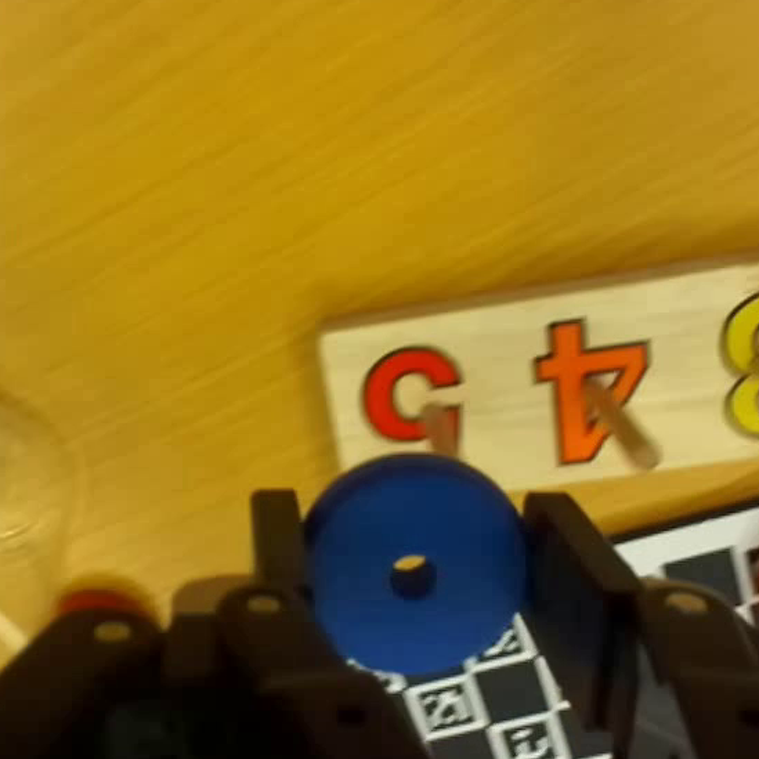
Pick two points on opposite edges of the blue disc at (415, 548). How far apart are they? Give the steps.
True size ≈ 3.6 cm
Edges: (405, 455), (430, 672)
Size in pixels = √((430 − 405)² + (672 − 455)²) = 218 px
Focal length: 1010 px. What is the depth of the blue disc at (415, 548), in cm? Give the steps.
Distance from the camera = focal length × true size / size in pixels = 1010 × 3.6 / 218 = 16.7 cm
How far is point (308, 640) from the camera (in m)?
0.117
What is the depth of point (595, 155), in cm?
24.9
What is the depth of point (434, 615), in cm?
16.7
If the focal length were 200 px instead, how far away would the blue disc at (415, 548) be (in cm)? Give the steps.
Distance from the camera = focal length × true size / size in pixels = 200 × 3.6 / 218 = 3.3 cm
